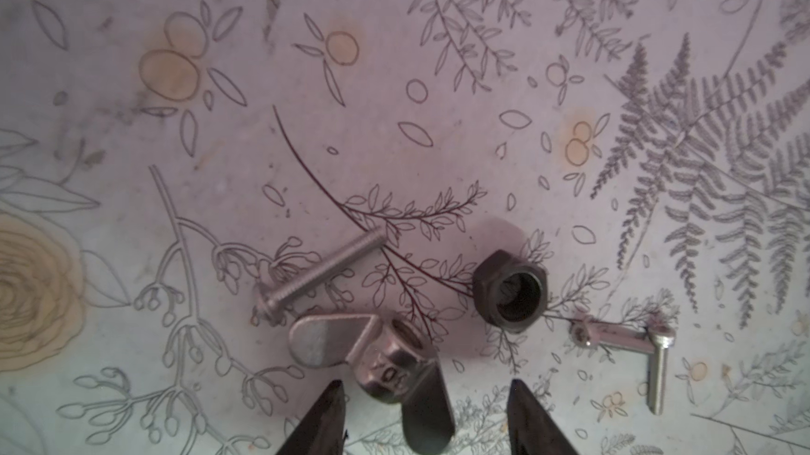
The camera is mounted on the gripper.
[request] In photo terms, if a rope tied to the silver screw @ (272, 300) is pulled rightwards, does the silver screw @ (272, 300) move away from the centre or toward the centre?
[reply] toward the centre
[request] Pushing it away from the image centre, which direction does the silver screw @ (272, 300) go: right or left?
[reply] left
